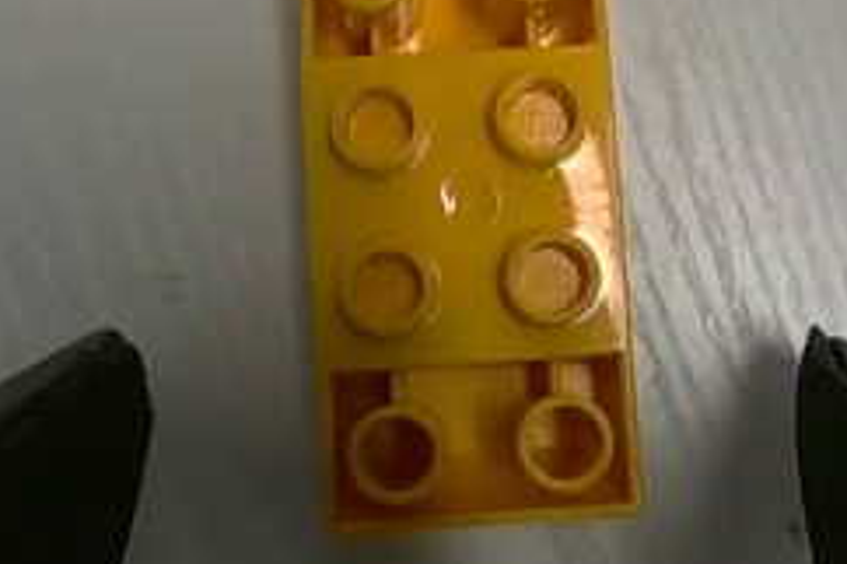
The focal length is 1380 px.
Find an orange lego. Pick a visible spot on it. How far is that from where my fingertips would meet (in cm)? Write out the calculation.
Where the fingertips would meet: at (467, 369), depth ≈ 14.9 cm
Orange lego: at (460, 106), depth ≈ 13.6 cm
Ahead = object depth - fingertip depth = 13.6 - 14.9 = -1.3 cm
Right of the fingertips ≈ 0.0 cm
Down from the fingertips ≈ -2.7 cm
Straight-line distance = √(ahead² + right² + down²) = √((-1.3)² + 0.0² + (-2.7)²) = 3.0 cm
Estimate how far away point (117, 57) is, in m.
0.155
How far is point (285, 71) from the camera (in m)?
0.156
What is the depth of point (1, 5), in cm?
15.5
